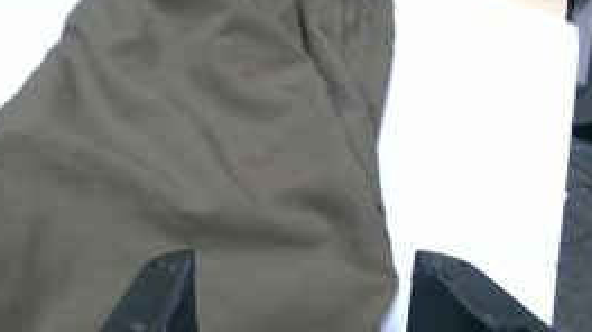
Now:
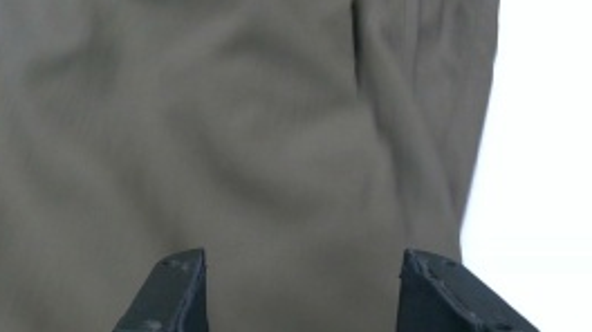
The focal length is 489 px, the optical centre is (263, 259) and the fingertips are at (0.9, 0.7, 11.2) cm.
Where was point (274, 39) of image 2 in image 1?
[250, 25]
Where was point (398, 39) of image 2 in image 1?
[331, 35]
